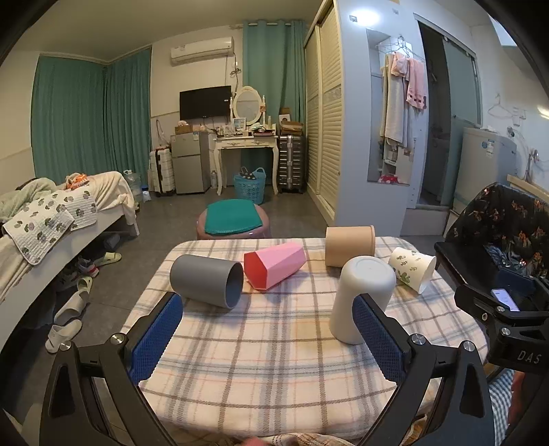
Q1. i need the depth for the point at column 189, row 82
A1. 221cm

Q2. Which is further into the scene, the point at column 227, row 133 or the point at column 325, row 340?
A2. The point at column 227, row 133

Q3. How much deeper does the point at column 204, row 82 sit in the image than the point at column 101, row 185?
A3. 112cm

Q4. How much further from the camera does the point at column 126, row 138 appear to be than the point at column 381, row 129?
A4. 144cm

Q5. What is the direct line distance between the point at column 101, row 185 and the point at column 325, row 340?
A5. 157cm

